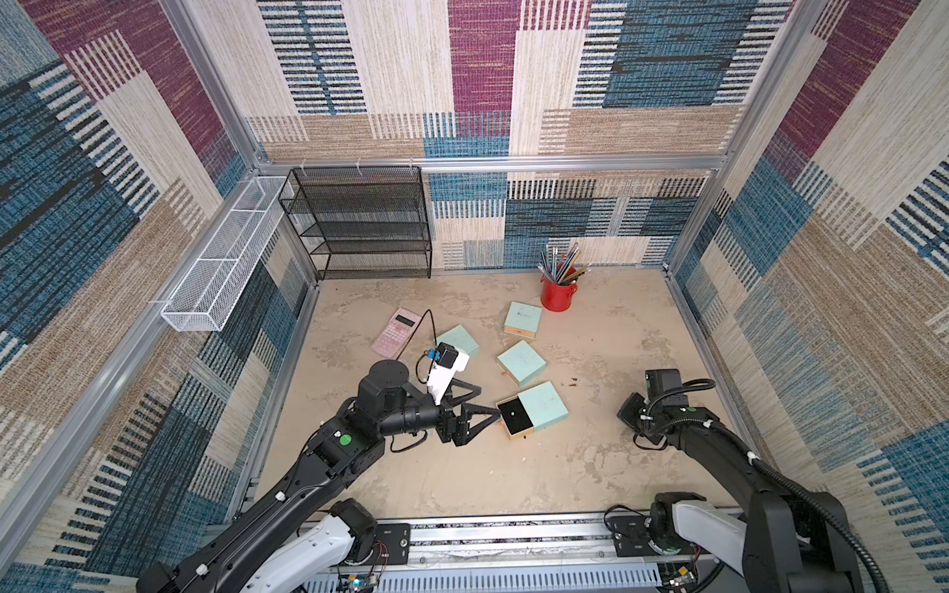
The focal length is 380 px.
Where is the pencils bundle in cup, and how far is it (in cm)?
(562, 271), 109.0 cm
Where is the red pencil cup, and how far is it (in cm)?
(556, 297), 111.2 cm
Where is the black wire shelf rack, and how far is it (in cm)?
(363, 219), 110.8 cm
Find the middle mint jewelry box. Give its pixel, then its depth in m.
(521, 362), 0.976 m
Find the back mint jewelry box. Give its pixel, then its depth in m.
(521, 319), 1.073 m
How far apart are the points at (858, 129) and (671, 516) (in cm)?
74.0
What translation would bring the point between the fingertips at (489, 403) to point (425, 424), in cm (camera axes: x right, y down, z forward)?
-10.3, 1.5, -6.8
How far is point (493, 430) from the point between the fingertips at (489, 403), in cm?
26.8
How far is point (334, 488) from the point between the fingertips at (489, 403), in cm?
27.8
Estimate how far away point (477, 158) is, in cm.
97.6
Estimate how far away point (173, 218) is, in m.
0.702
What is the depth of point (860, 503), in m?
0.664
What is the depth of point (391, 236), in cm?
116.9
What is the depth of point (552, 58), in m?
0.783
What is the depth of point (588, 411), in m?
0.942
